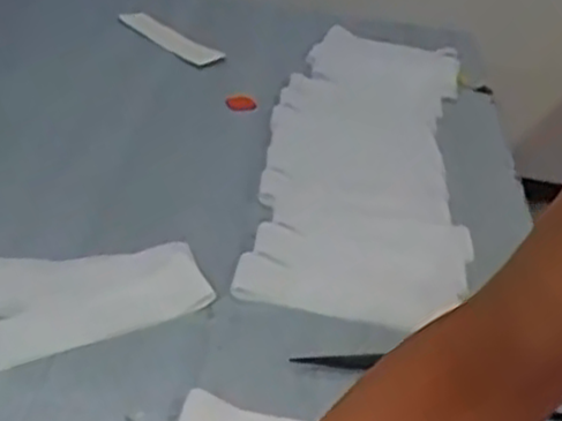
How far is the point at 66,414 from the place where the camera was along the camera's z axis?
0.718m

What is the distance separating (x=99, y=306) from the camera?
839mm

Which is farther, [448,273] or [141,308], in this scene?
[448,273]

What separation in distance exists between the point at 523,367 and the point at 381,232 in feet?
2.202

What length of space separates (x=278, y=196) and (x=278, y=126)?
20.5cm

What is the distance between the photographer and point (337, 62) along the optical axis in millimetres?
1533

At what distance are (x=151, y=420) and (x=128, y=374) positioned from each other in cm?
5.4

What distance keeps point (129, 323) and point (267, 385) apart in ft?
0.514

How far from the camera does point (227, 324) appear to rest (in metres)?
0.852

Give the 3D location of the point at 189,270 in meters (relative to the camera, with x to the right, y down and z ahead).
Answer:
(-0.098, 0.065, 0.889)

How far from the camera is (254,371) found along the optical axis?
2.594ft

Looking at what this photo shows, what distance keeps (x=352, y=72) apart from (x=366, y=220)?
52.9 cm

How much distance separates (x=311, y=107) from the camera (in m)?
1.332

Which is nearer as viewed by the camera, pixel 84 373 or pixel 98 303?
pixel 84 373

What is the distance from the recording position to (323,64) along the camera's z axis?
150.7 centimetres

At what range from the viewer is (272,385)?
0.774 meters

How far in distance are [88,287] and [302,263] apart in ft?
0.798

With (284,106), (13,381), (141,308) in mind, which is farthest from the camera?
(284,106)

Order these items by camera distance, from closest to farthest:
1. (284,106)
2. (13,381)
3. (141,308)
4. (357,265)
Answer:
(13,381)
(141,308)
(357,265)
(284,106)

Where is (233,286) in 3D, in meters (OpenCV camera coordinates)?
(-0.051, 0.082, 0.891)

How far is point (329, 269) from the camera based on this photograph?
94.1cm

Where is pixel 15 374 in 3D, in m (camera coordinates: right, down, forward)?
(-0.246, 0.152, 0.751)

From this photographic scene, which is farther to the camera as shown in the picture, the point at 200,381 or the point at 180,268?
the point at 180,268
